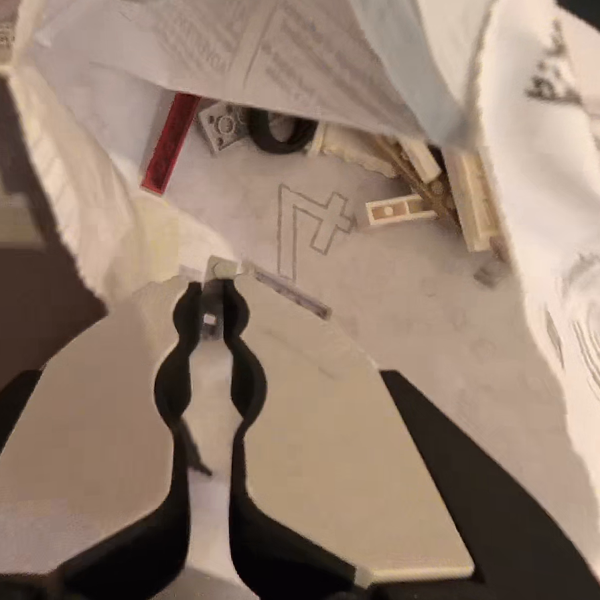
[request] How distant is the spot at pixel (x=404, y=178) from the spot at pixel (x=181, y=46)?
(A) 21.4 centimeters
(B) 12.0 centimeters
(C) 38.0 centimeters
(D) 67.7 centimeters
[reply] B
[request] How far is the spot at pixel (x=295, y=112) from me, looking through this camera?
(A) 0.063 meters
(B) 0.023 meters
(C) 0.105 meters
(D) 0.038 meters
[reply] C
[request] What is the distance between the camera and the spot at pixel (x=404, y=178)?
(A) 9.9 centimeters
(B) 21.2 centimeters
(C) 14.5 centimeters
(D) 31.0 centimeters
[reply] B
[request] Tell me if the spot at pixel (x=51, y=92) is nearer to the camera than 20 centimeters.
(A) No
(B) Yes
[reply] B
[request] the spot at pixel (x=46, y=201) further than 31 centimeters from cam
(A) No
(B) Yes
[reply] A
